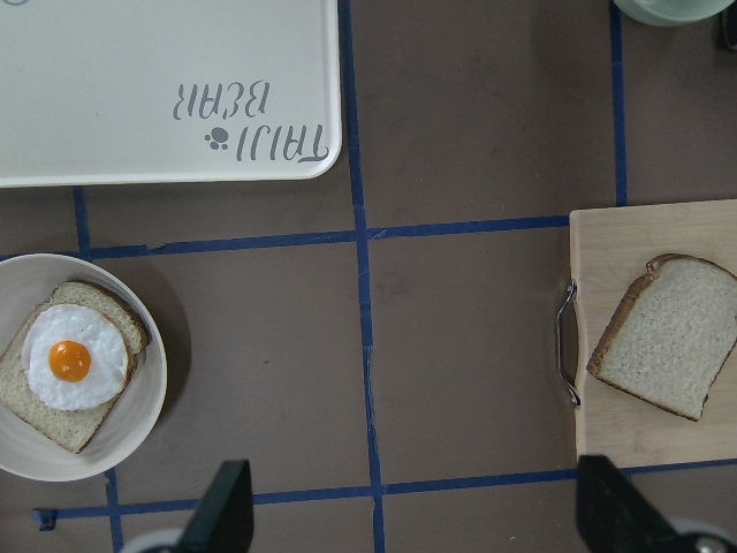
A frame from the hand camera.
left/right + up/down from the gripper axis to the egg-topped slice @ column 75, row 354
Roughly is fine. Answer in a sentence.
Go 262 millimetres left and 40 millimetres down.
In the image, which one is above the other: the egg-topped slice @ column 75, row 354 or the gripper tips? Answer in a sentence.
In the image, the egg-topped slice @ column 75, row 354 is above the gripper tips.
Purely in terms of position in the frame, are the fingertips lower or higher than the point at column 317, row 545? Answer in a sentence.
In the frame, the fingertips appear higher than the point at column 317, row 545.
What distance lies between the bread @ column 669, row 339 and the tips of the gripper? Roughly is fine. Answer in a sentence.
The gap is 394 millimetres.
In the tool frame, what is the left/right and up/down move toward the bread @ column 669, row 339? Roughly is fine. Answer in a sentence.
It's 247 millimetres right and 31 millimetres down.
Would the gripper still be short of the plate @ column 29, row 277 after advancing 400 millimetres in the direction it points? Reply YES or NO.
NO
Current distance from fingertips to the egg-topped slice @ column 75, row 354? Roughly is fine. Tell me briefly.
Roughly 391 millimetres.
